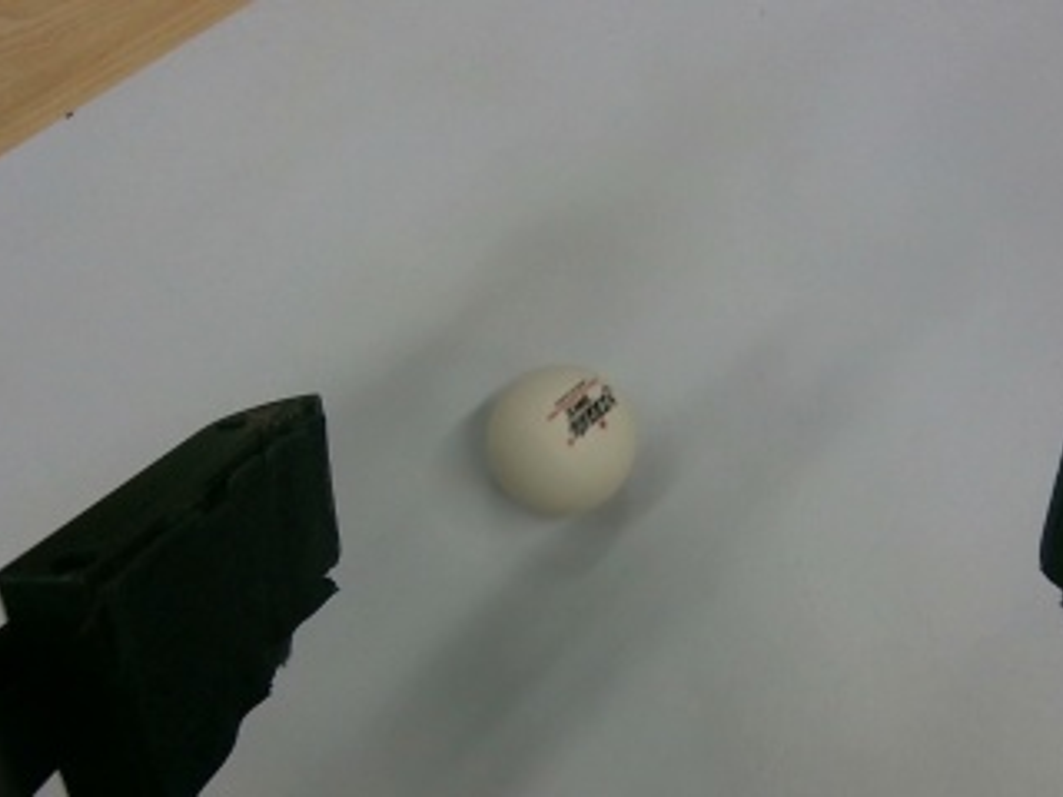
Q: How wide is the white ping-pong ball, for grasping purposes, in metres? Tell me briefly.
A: The white ping-pong ball is approximately 0.039 m in width.
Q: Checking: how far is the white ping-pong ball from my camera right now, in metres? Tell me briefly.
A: Measured from the camera, the white ping-pong ball is 0.175 m away.
